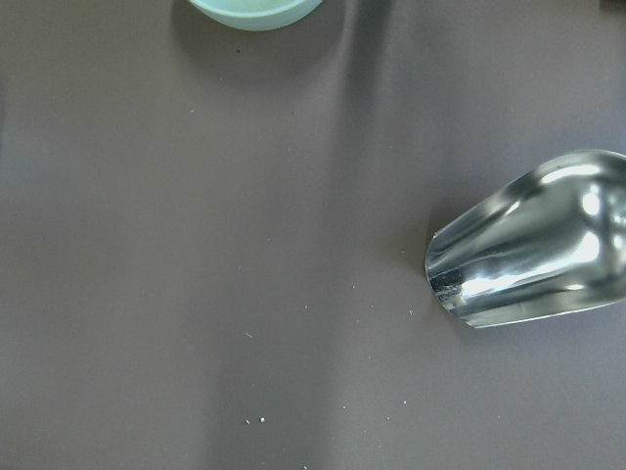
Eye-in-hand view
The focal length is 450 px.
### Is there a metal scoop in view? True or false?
True

